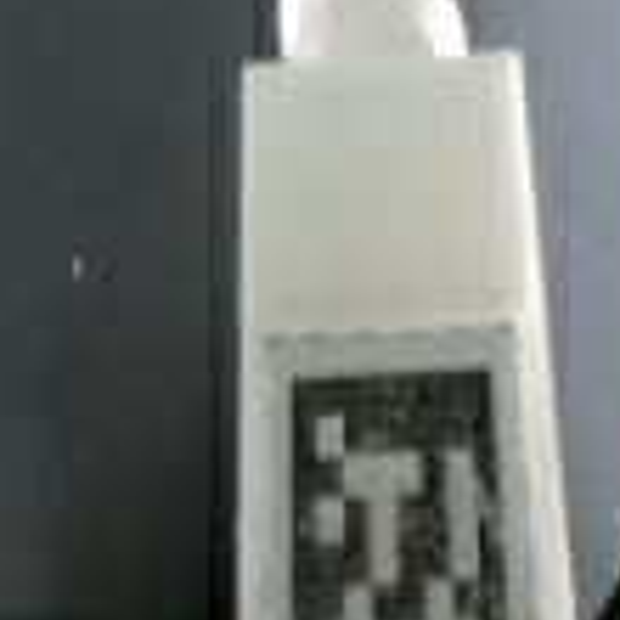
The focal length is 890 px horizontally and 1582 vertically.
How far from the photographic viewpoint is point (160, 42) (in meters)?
0.28

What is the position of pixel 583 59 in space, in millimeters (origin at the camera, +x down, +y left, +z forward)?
(-45, -88, 287)

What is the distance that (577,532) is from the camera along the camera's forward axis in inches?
17.38

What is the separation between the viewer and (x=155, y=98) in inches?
11.23

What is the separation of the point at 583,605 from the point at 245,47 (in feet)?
0.99

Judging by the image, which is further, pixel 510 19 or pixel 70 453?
pixel 70 453

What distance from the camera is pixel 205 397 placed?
364 millimetres

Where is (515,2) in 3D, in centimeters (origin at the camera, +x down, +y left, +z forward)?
(-5.3, -6.3, 27.4)

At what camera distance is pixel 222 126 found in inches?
11.52

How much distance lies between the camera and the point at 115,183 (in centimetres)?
30.2

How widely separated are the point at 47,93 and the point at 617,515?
294mm

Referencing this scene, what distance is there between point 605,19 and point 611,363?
4.56 inches

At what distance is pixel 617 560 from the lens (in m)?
0.46

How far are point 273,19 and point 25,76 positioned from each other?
0.249 feet

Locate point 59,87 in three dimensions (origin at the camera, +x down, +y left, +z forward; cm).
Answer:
(-3.8, 7.7, 28.2)

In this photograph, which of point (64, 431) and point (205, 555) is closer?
point (64, 431)

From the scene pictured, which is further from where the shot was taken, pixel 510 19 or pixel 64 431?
pixel 64 431

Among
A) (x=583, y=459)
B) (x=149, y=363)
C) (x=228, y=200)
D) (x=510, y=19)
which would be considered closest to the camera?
(x=510, y=19)

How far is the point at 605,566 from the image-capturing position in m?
0.46

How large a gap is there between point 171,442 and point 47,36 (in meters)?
0.13

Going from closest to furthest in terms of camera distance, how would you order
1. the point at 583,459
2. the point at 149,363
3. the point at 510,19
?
1. the point at 510,19
2. the point at 149,363
3. the point at 583,459

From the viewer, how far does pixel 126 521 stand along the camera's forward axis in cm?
40.7

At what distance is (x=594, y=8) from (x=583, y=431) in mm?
147
